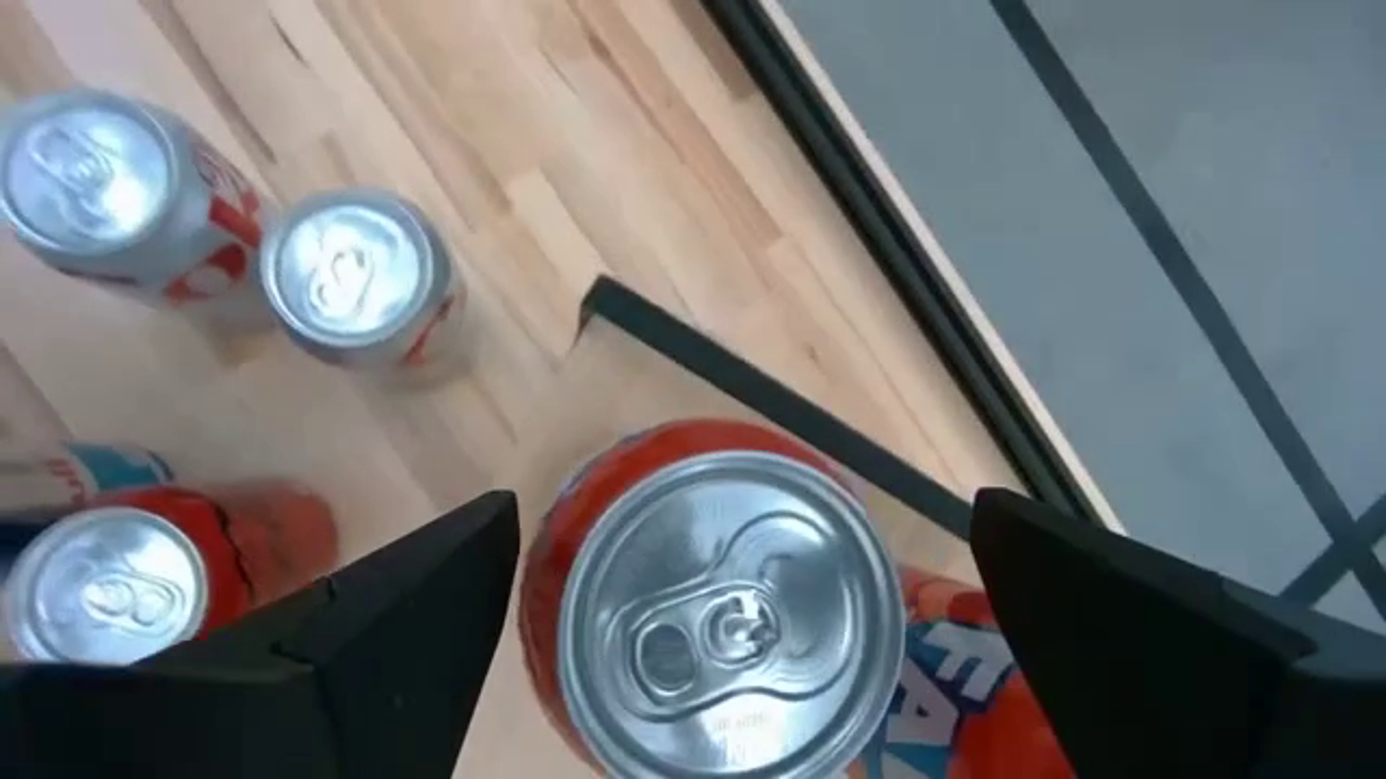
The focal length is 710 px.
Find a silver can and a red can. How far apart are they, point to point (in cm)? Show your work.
Silver can: at (362, 284), depth ~ 23.7 cm
Red can: at (152, 565), depth ~ 21.7 cm
Difference across the image ~ 10.7 cm
Depth difference = 23.7 - 21.7 = 2.0 cm
Straight-line distance = sqrt(difference across the image**2 + depth difference**2) = sqrt(10.7**2 + 2.0**2) = 10.9 cm
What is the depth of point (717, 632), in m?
0.10
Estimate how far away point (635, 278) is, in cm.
38.0
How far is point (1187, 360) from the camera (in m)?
1.47
